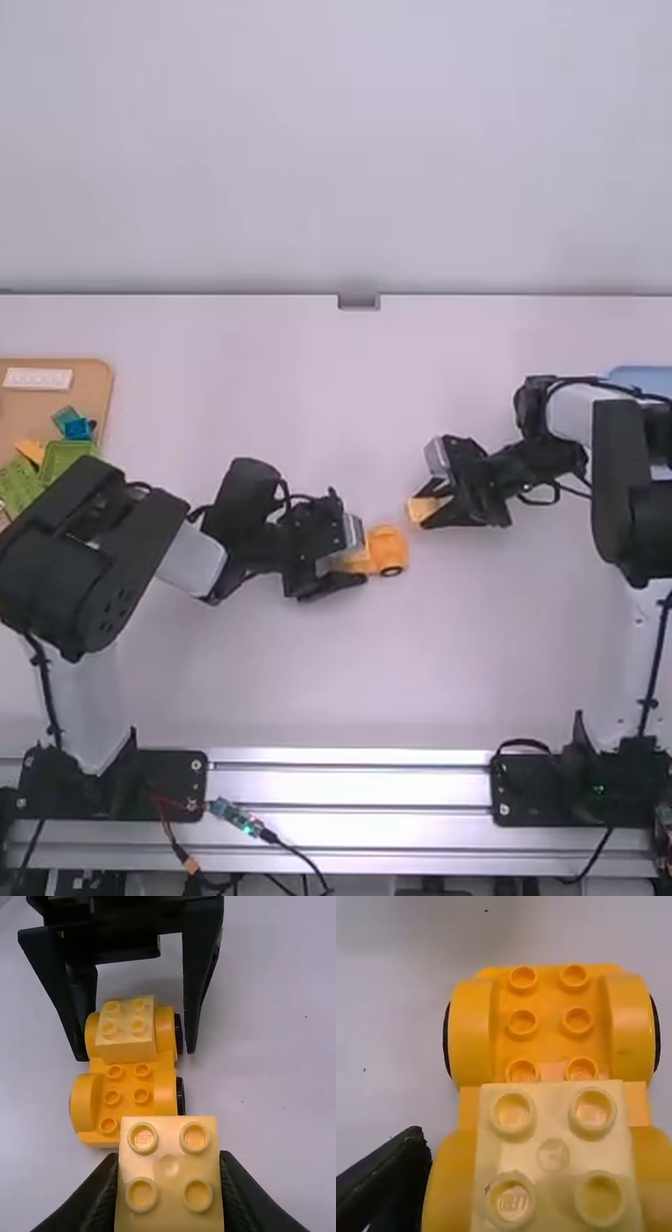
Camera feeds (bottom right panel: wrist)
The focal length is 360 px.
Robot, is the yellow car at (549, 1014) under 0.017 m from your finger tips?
No.
